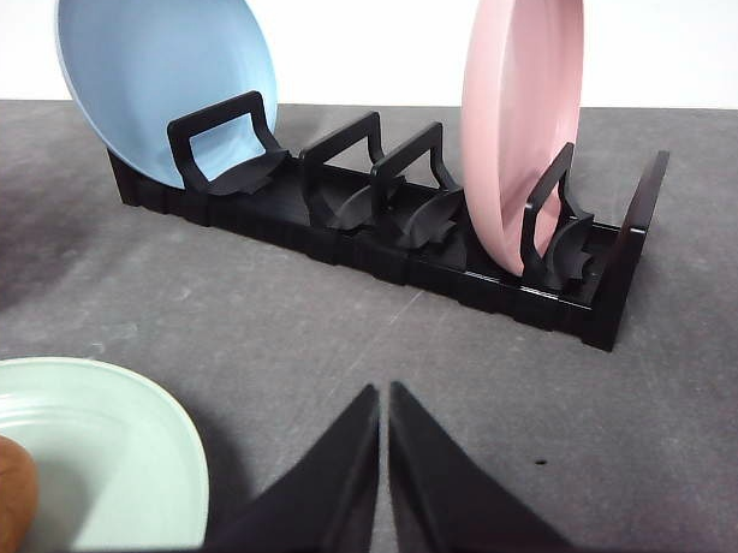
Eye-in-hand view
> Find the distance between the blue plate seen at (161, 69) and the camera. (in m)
The blue plate seen at (161, 69) sits about 0.45 m away.
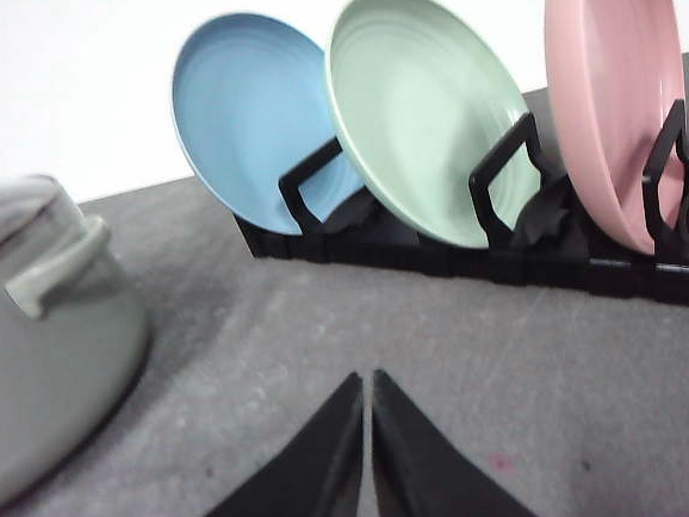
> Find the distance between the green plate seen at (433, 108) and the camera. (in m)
The green plate seen at (433, 108) sits about 0.41 m away.
